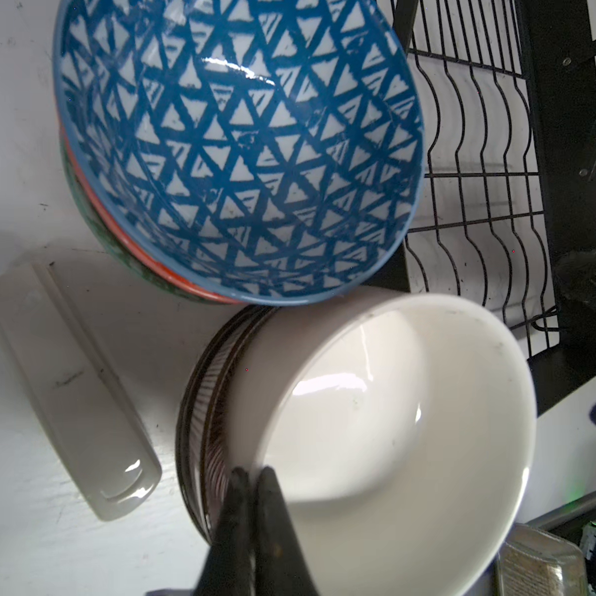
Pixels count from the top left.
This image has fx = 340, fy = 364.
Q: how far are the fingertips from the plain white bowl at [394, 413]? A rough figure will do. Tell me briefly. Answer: Looks like 3 inches.
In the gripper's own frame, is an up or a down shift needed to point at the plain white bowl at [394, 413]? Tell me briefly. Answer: The gripper should go down.
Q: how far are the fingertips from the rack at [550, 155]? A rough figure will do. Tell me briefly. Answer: Looks like 16 inches.
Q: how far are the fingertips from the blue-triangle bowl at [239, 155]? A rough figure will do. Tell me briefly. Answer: Looks like 5 inches.
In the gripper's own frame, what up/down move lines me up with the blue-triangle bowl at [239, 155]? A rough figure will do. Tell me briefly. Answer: Shift 3 inches up.
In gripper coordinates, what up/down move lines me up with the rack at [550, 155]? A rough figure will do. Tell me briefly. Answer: It's 2 inches up in the gripper's frame.
